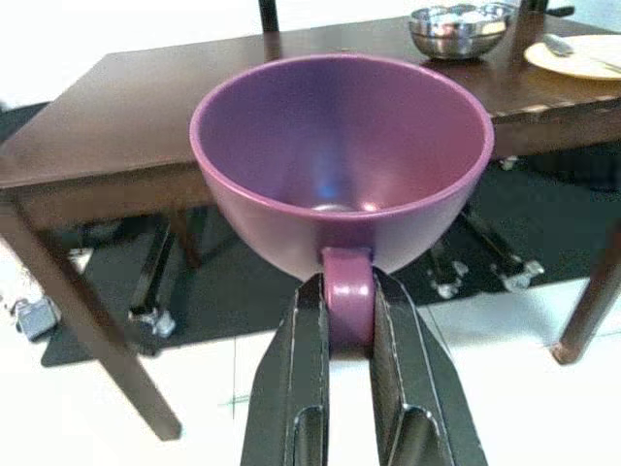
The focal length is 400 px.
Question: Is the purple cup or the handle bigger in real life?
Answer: purple cup

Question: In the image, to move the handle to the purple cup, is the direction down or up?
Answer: up

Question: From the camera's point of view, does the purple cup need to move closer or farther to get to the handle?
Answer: closer

